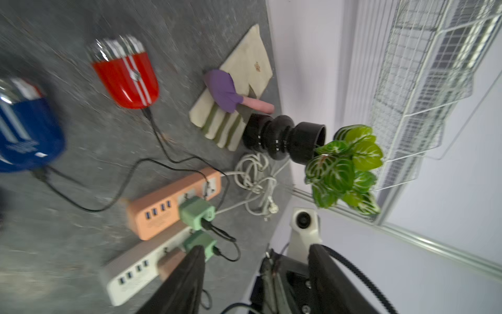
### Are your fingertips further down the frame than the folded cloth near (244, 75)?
yes

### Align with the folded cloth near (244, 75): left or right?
left

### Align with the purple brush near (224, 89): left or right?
left

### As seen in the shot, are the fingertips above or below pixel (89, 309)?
above

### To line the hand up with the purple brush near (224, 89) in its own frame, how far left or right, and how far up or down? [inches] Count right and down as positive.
[-2.2, -1.5]

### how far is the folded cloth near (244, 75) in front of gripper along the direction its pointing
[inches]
13.8

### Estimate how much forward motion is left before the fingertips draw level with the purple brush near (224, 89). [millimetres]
298

